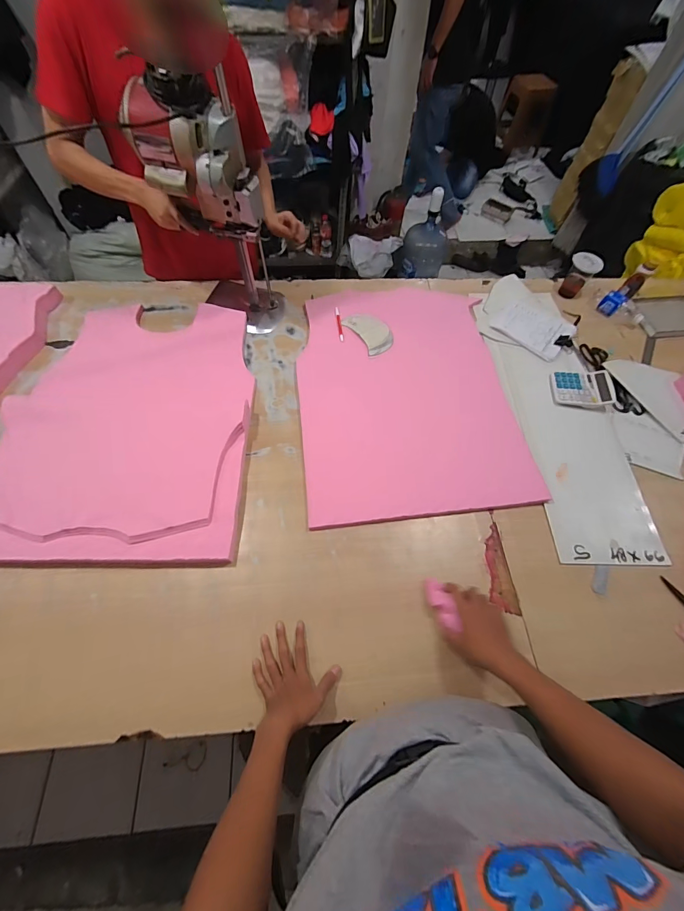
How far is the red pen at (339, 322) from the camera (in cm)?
106.7
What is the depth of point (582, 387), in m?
0.967
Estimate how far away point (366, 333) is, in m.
1.042
